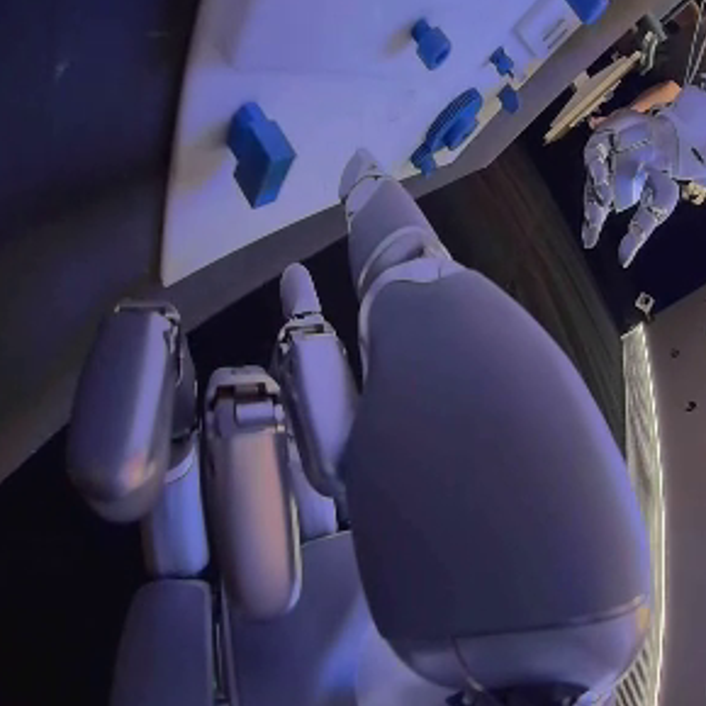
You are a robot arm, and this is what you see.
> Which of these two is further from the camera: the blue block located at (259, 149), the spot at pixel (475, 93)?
The spot at pixel (475, 93).
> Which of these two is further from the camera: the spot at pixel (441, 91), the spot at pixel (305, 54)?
The spot at pixel (441, 91).
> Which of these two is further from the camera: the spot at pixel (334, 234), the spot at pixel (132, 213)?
The spot at pixel (334, 234).
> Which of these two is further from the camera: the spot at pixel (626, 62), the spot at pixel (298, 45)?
The spot at pixel (626, 62).
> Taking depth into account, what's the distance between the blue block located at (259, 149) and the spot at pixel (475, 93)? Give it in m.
Around 0.234 m.
